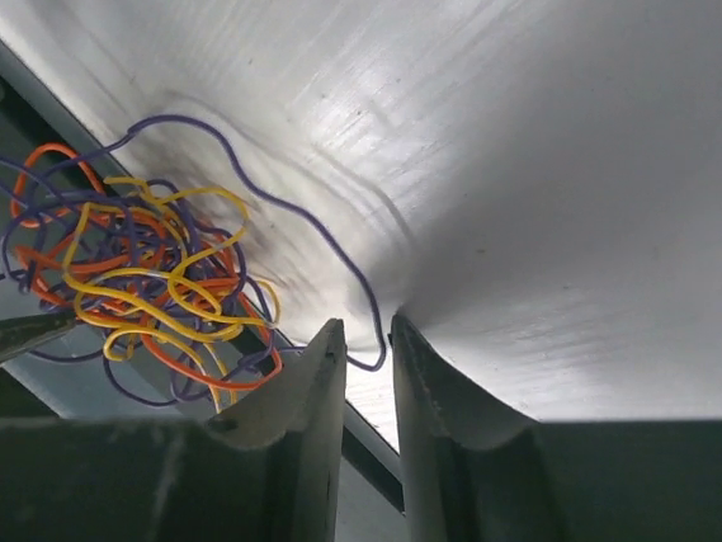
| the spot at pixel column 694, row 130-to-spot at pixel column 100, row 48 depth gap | 5.6 cm |
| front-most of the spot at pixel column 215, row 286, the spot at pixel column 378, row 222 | the spot at pixel column 378, row 222 |
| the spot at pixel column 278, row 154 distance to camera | 12.5 cm |
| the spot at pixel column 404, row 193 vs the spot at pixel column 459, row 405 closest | the spot at pixel column 459, row 405 |
